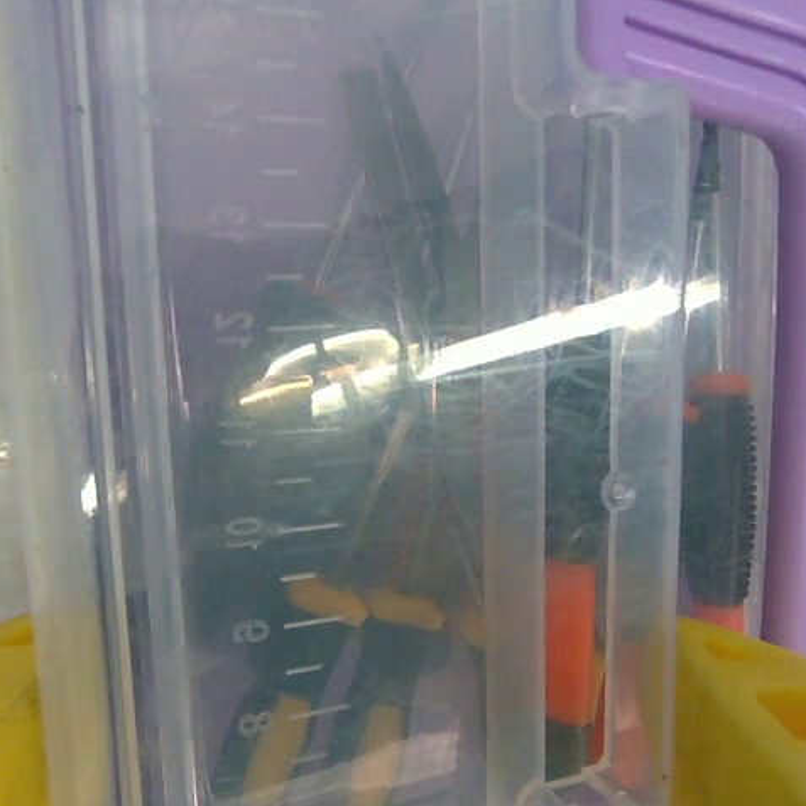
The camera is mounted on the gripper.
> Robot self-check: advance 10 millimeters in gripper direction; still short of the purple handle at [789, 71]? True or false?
True
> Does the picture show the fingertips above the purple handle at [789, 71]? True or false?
False
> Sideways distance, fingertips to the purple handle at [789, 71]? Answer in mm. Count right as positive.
55
